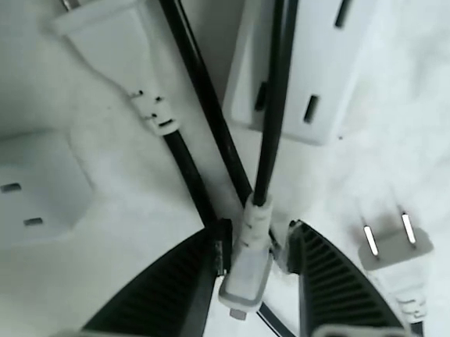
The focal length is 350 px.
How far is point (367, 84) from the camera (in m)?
0.10
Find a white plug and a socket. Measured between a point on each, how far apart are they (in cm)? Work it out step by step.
White plug: pixel (394, 259), depth ~ 12.4 cm
Socket: pixel (44, 193), depth ~ 10.6 cm
Difference across the image ~ 11.4 cm
Depth difference = 12.4 - 10.6 = 1.8 cm
Total distance = sqrt(difference across the image**2 + depth difference**2) = sqrt(11.4**2 + 1.8**2) = 11.5 cm
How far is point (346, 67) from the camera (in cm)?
8.4
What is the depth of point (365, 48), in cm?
8.2
